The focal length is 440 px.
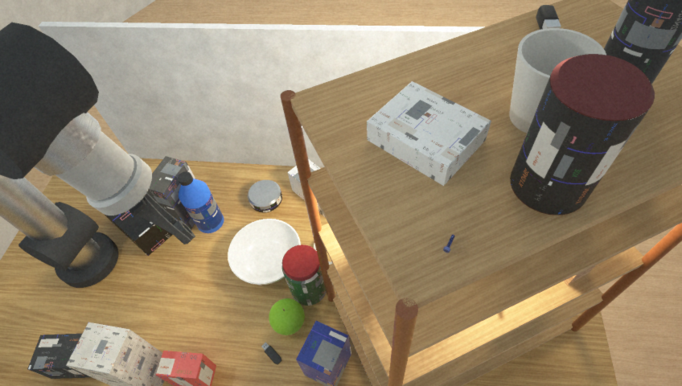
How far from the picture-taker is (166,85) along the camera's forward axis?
4.238ft

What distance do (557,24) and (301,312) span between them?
0.680 metres

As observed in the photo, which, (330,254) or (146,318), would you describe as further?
(146,318)

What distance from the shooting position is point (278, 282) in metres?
1.000

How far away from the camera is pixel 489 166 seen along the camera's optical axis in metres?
0.414

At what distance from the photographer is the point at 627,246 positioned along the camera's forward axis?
514 mm

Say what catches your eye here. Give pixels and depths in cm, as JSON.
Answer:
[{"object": "jar", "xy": [303, 274], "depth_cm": 85.4}, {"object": "box", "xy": [324, 355], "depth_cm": 78.2}, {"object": "can", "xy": [264, 195], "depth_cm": 110.2}]

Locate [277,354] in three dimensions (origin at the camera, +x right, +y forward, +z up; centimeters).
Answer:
(-13.0, 90.0, -33.2)

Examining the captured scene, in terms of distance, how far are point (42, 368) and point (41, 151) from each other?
633 mm

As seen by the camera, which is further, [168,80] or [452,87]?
[168,80]

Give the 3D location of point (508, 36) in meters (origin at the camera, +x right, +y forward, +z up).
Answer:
(0.201, 0.525, 0.188)

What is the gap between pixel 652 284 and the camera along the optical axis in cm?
168.3

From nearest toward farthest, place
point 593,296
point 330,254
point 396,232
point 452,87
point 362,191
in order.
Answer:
point 396,232
point 362,191
point 452,87
point 330,254
point 593,296

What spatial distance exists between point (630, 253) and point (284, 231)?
688 millimetres

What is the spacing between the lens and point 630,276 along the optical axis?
68.7cm

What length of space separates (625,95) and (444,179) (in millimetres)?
152

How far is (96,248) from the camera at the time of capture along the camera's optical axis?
102.2 centimetres

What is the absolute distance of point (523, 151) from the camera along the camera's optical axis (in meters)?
0.360
